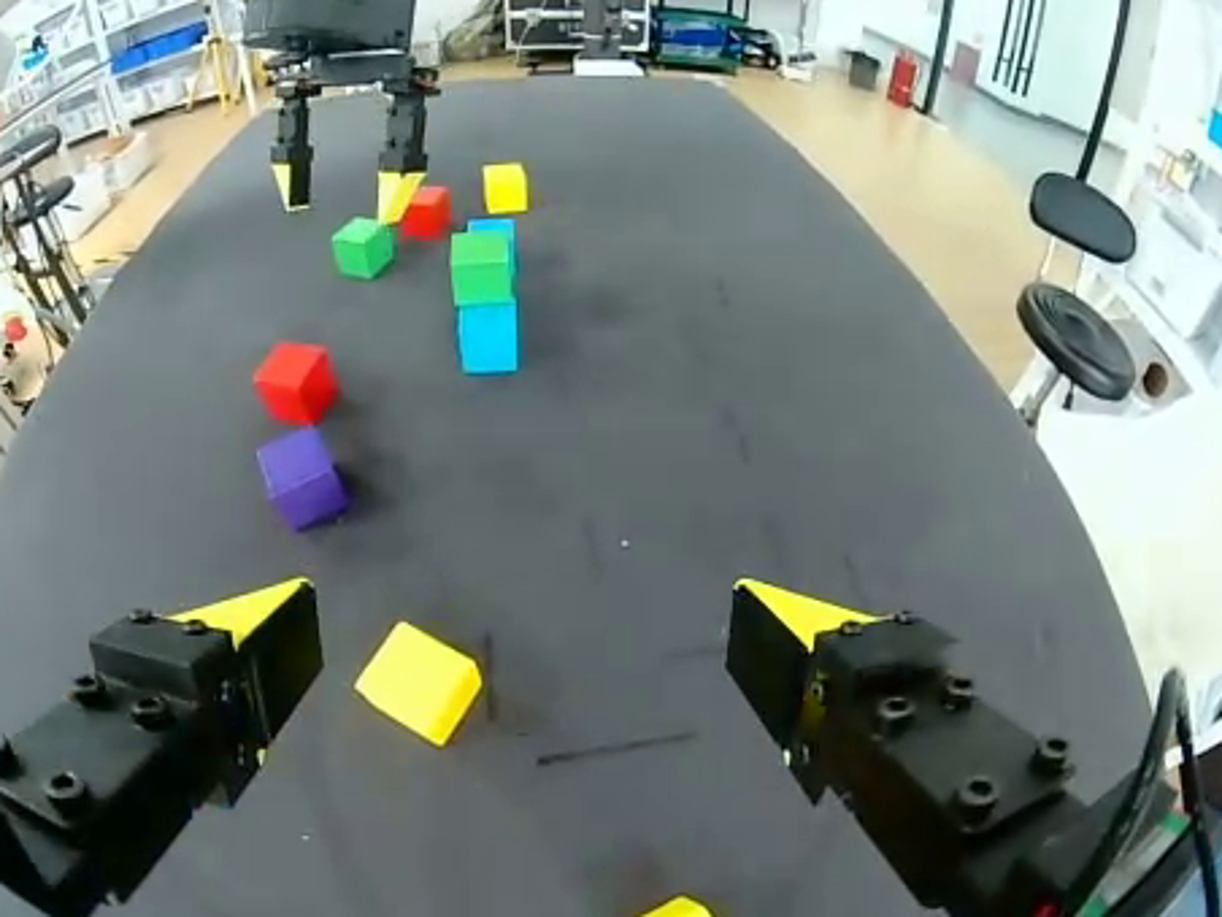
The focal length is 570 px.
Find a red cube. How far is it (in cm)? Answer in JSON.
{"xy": [296, 380], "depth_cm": 26.4}
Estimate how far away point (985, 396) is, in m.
0.290
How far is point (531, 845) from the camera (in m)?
0.148
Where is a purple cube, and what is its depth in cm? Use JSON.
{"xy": [301, 482], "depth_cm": 22.2}
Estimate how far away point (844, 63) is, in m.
3.827
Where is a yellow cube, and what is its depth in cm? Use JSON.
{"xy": [414, 680], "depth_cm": 16.5}
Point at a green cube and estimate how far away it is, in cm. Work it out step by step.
Pixel: (482, 274)
Endpoints: (482, 233), (482, 304)
Apparent span = 304 - 233 = 71 px
Real span ~ 3.8 cm
Depth = focal length * real span / apparent span = 570 * 3.8 / 71 = 30.5 cm
